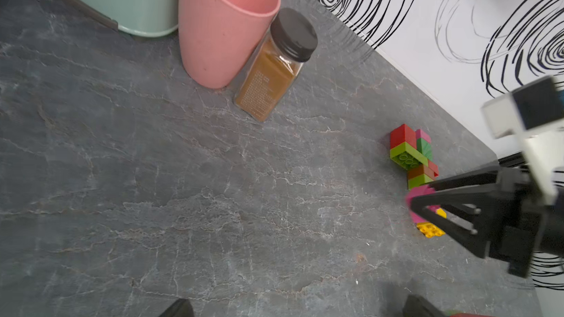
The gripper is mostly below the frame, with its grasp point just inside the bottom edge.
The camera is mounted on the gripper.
Query: Looking at the image, how far left or right of the fingertips is the lime square brick @ (404,153)?
A: 18.9 centimetres to the left B: 18.9 centimetres to the right
Result: B
Query: How much more forward travel do the fingers need to be level with the lime square brick @ (404,153)?
A: 31.6 centimetres B: 16.6 centimetres
Result: A
